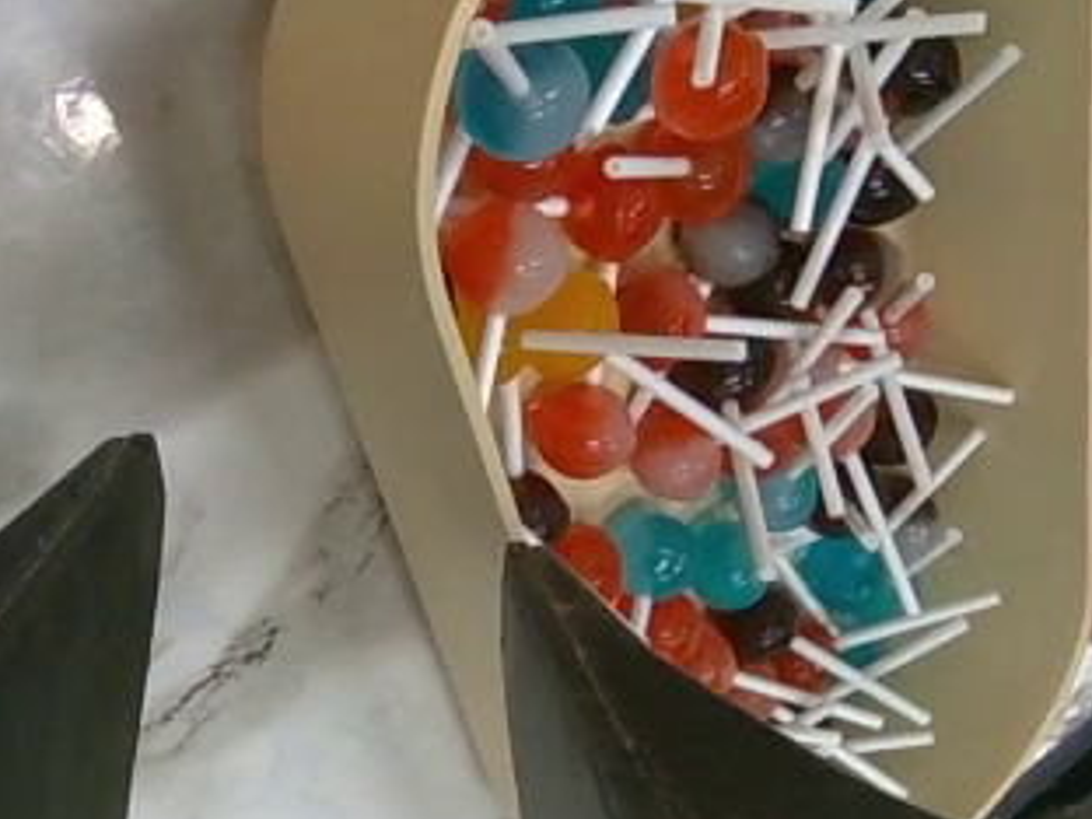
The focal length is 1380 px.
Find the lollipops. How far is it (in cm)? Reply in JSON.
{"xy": [740, 243], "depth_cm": 18.9}
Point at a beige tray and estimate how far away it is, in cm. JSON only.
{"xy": [376, 5], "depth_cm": 13.2}
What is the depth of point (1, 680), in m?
0.10
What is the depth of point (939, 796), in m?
0.24
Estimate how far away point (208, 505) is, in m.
0.18
